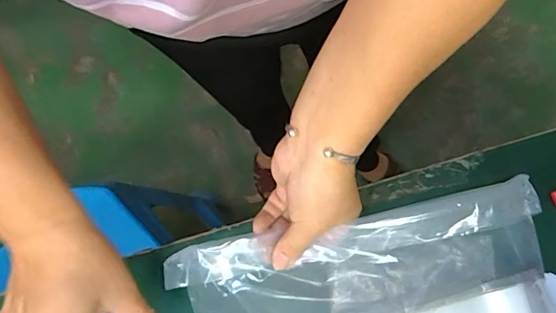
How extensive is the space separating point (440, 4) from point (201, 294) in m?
0.276

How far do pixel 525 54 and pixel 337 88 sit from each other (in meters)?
1.155

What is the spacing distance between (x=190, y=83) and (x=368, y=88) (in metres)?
0.999

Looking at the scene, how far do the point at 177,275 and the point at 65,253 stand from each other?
0.249 feet

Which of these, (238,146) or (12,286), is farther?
(238,146)

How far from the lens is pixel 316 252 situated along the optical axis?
35.9 cm

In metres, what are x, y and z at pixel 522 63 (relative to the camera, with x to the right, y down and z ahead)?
(0.699, -0.269, 1.189)

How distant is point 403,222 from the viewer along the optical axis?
352 mm

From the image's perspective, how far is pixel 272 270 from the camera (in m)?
0.368

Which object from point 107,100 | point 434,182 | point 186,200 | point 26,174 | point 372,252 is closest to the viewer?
point 26,174

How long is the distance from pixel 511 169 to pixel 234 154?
33.88 inches

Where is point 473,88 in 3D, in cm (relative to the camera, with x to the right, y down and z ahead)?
(55.5, -19.4, 120.1)

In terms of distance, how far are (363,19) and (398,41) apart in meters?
0.029

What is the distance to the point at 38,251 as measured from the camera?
31.9cm

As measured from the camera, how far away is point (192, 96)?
1236 millimetres

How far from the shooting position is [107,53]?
135.3cm

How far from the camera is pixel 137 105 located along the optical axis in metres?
1.343

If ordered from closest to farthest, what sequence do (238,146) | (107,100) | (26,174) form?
(26,174)
(238,146)
(107,100)

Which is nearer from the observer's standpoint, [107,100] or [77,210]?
[77,210]

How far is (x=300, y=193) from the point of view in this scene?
0.322 meters

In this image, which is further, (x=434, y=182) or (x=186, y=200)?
(x=186, y=200)

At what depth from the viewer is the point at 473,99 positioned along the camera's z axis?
118.0cm

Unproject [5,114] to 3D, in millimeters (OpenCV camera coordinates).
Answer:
(-164, -24, 318)
